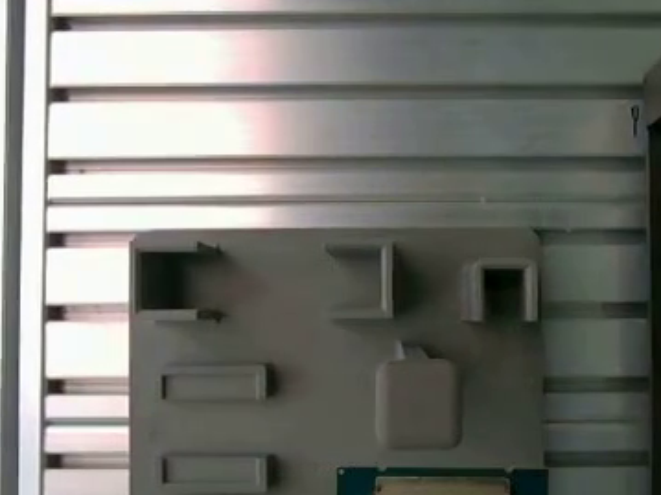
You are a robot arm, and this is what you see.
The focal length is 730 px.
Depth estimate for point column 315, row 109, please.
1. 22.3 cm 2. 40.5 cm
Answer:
2
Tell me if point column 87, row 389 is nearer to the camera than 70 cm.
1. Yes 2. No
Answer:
1
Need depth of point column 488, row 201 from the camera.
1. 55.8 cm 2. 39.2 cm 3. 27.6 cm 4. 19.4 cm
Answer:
2
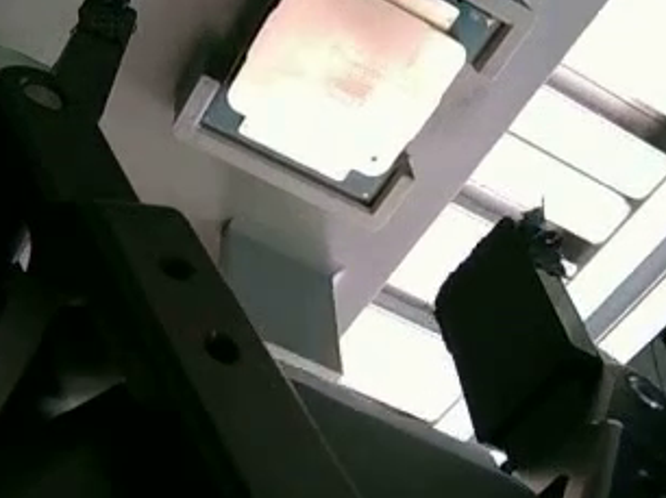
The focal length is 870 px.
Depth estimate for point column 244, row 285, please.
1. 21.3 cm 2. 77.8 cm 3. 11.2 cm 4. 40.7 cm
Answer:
1
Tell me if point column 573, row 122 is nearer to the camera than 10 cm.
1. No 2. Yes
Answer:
1
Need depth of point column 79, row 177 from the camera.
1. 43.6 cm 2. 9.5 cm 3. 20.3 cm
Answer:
2
